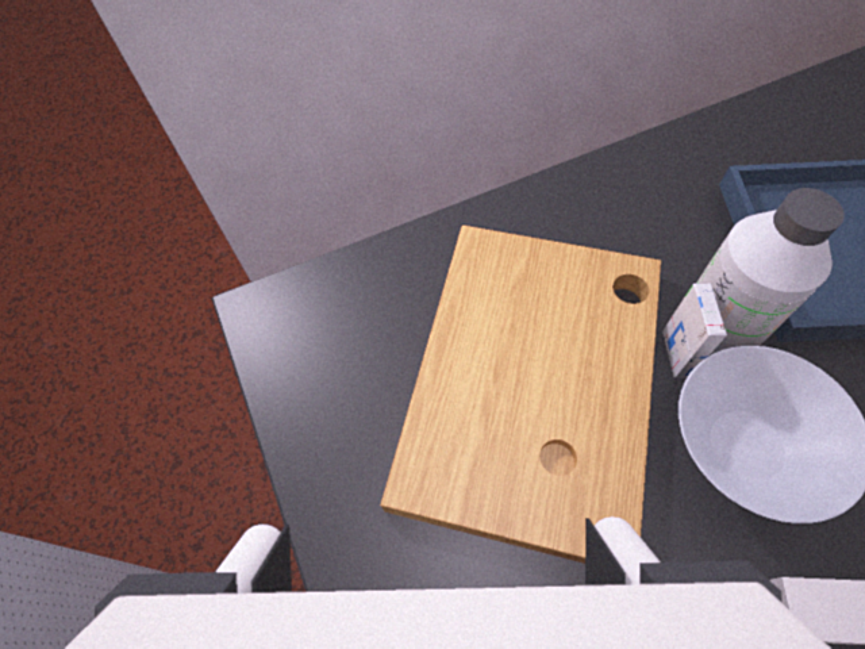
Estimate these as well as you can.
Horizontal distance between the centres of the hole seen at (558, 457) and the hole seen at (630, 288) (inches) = 5
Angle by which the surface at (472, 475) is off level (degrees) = 0
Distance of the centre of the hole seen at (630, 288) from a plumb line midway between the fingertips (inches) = 10
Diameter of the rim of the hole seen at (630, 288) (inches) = 1
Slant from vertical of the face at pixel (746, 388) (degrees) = 42
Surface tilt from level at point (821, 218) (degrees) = 0
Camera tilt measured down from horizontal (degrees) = 60
